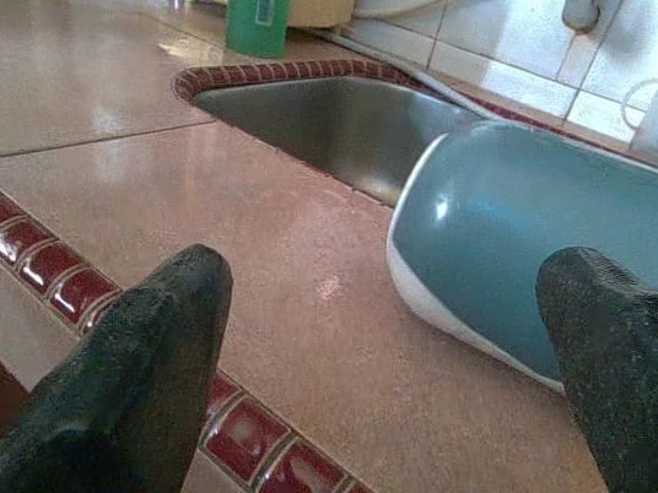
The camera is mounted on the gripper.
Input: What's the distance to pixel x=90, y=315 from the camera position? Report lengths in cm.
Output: 16.5 cm.
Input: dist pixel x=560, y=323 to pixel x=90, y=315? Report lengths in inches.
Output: 5.6 in.
